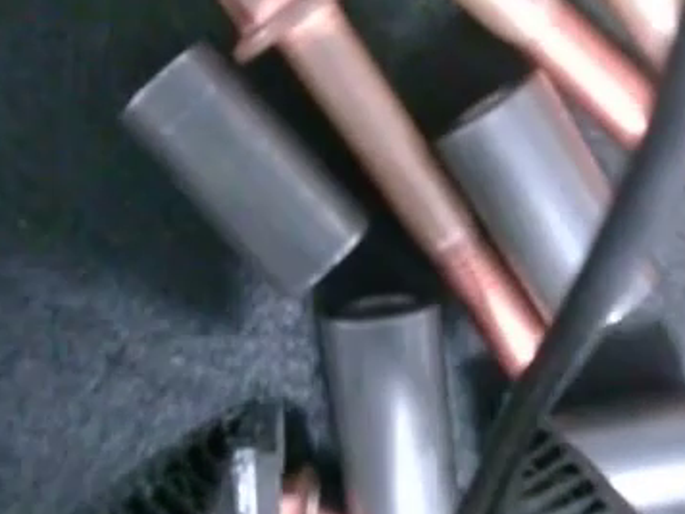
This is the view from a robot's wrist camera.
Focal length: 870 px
> Not the length, the width: how wide is the dark metal sleeve located at (233, 158) in centimetres? Number only.
1.6
> Depth of the dark metal sleeve located at (233, 158) from the viewer in centimetres? Number only.
11.6
> Could you tell me how long the dark metal sleeve located at (233, 158) is in the real world in centimetres? Number only.
3.4
